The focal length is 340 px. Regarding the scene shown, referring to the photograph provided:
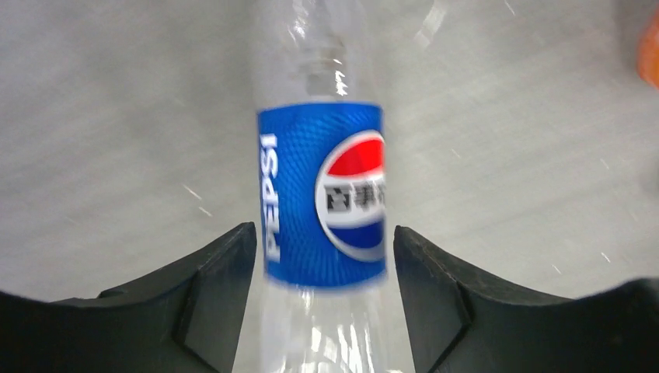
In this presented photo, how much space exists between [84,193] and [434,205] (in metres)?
0.251

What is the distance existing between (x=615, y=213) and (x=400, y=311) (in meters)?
0.171

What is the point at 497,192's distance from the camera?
8.96 inches

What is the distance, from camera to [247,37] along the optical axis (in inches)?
7.55

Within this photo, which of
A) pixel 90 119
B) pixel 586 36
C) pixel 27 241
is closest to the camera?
pixel 586 36

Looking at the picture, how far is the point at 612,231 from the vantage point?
0.237 metres

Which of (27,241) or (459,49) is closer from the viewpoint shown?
(459,49)

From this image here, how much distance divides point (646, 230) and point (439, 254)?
9.10 inches

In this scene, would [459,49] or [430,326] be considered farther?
[459,49]

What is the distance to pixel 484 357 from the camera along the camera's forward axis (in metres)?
0.064

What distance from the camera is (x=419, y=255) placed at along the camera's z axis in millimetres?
107

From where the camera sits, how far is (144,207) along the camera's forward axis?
0.244m

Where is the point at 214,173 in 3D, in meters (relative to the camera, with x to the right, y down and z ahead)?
(-0.079, -0.009, 0.230)

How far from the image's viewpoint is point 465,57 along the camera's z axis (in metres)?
0.192

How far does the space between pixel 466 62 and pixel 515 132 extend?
0.056 m

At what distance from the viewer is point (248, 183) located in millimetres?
232

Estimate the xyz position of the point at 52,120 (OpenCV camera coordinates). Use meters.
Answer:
(-0.182, -0.044, 0.218)

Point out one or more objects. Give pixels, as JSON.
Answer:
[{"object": "clear Pepsi bottle", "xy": [321, 198]}]
